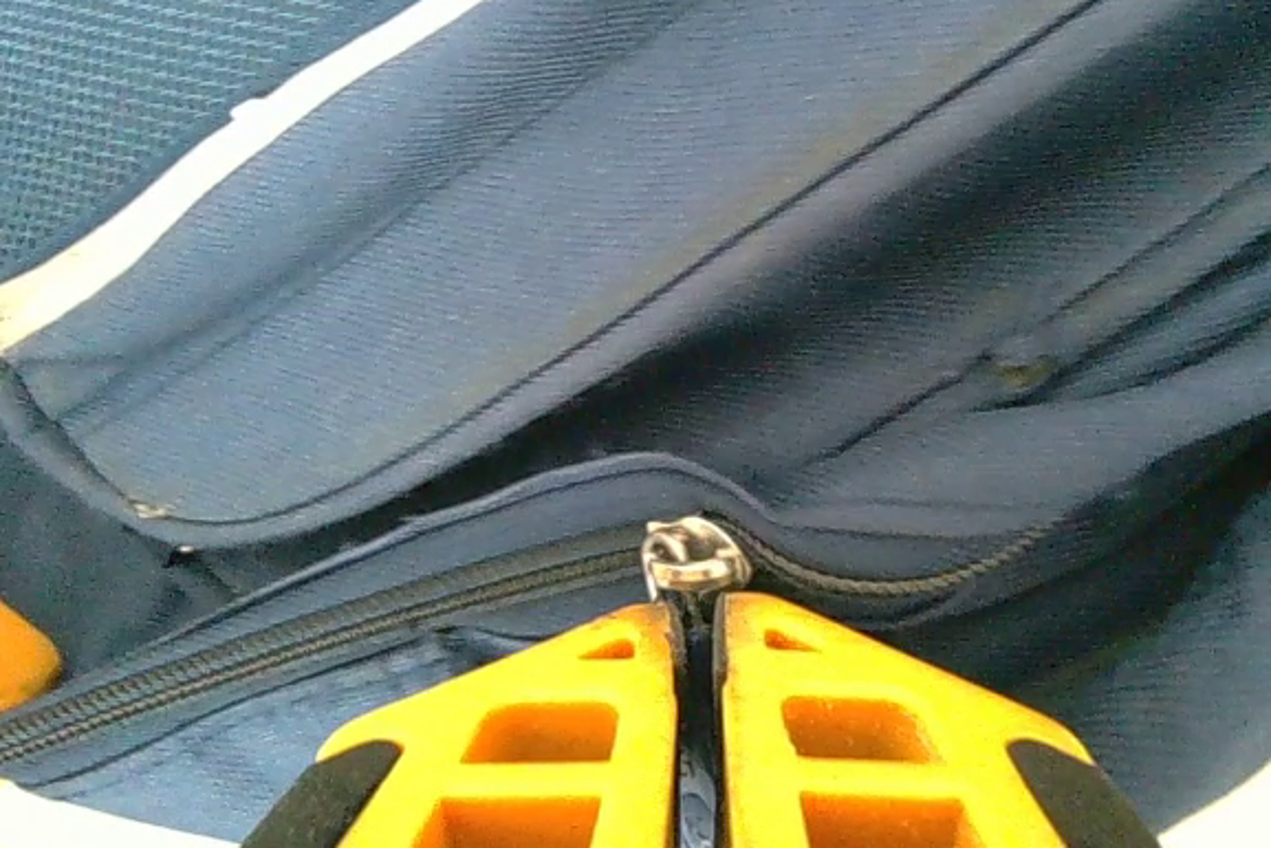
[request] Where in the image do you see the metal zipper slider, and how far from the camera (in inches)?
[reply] <694, 560>, 3.7 inches
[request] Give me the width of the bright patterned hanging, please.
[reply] This photo doesn't show any bright patterned hanging.
